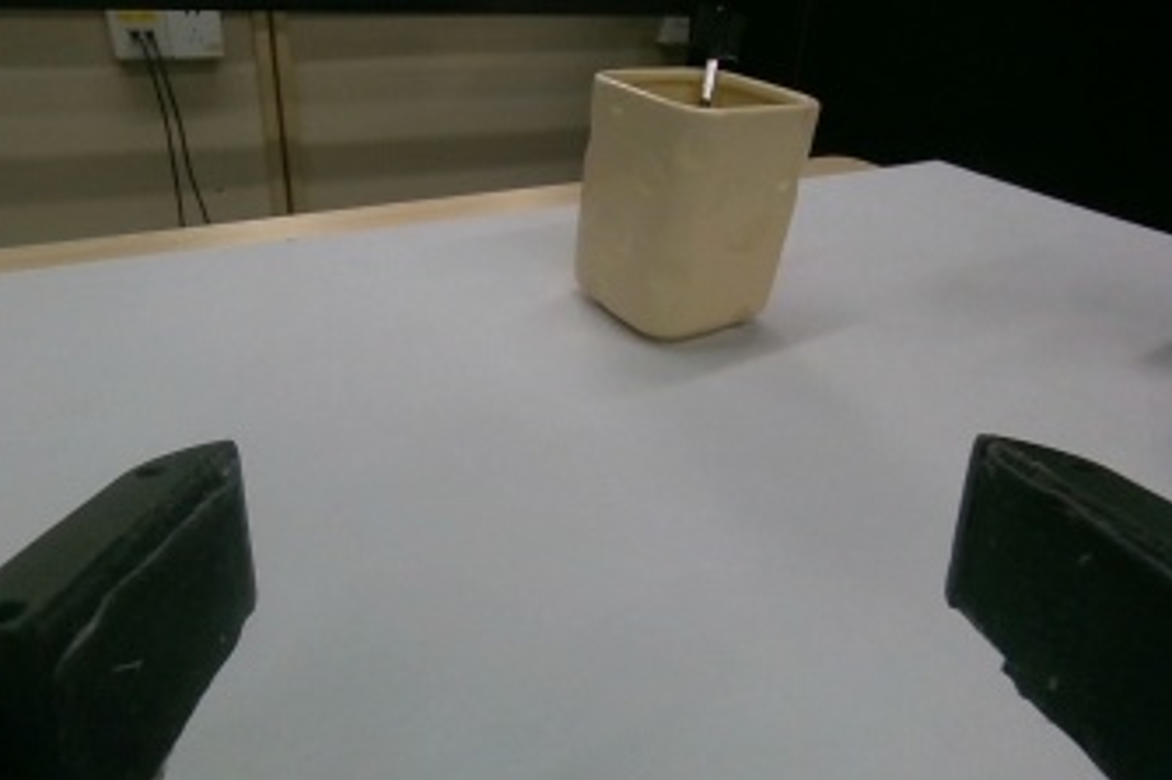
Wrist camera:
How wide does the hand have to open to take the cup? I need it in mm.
97
